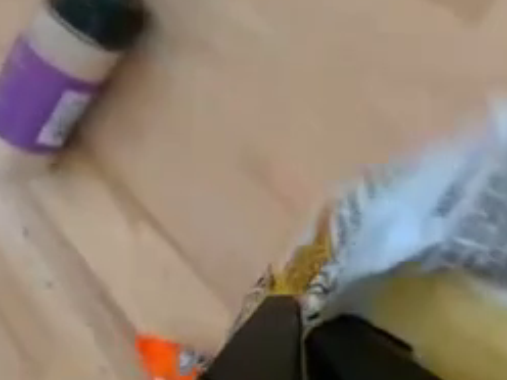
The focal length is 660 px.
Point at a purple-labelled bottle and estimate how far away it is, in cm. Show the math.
Position in the image: (76, 39)
Edges: (13, 45), (94, 96)
Size in the image = √((94 - 13)² + (96 - 45)²) = 96 px
Physical size ≈ 4.6 cm
Depth = focal length × physical size / size in the image = 660 × 4.6 / 96 = 31.6 cm
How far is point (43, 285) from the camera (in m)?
0.36
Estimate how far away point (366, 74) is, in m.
0.25
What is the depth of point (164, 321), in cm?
30.0
